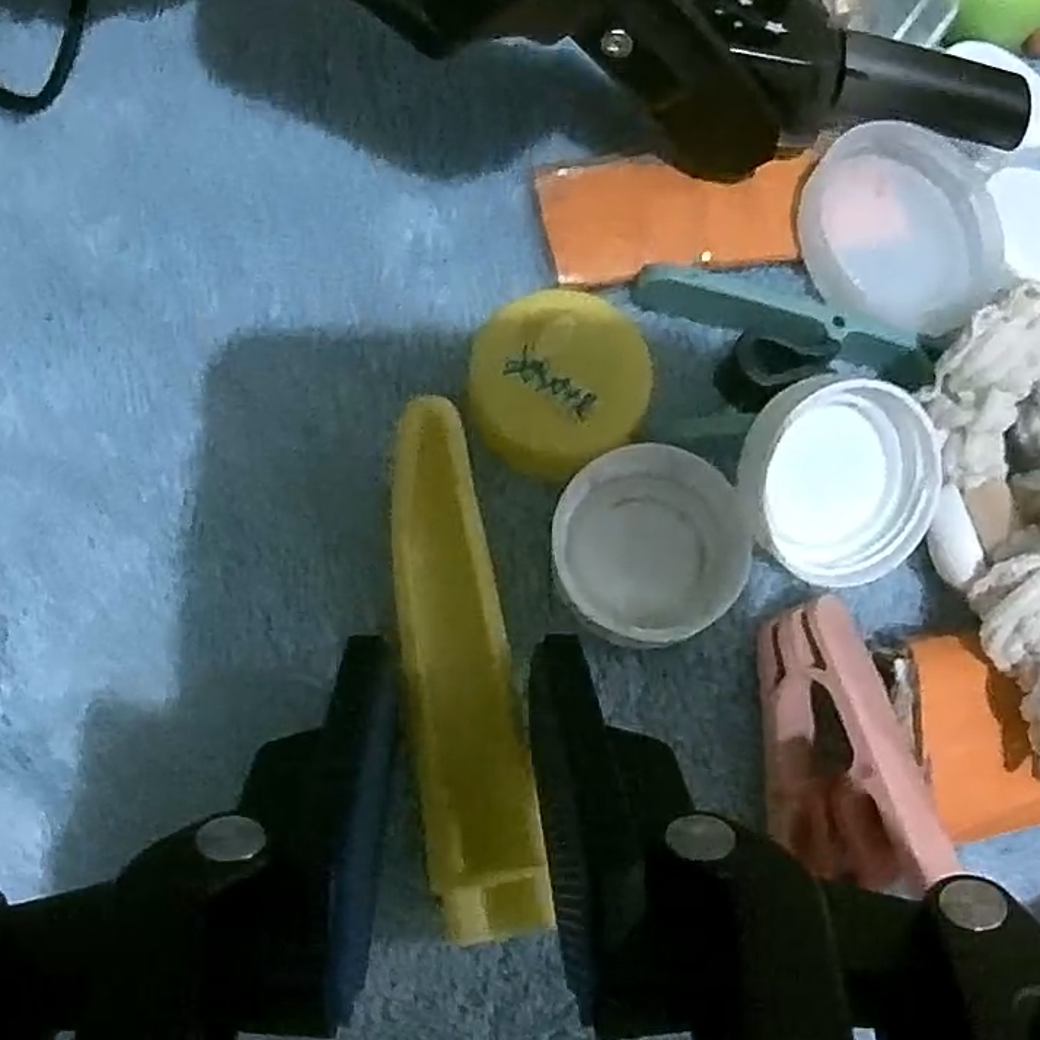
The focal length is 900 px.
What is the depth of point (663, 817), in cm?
8.2
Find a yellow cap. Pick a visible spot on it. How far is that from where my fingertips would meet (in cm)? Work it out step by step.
Where the fingertips would meet: pixel (462, 683), depth ~ 12.9 cm
Yellow cap: pixel (562, 377), depth ~ 13.7 cm
Ahead = object depth - fingertip depth = 13.7 - 12.9 = 0.8 cm
Right of the fingertips ~ 1.5 cm
Down from the fingertips ~ -4.5 cm
Straight-line distance = sqrt(ahead**2 + right**2 + down**2) = sqrt(0.8**2 + 1.5**2 + (-4.5)**2) = 4.8 cm
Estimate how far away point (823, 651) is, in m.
0.115
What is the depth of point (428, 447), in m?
0.134
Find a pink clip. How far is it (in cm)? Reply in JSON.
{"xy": [854, 812], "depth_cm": 10.5}
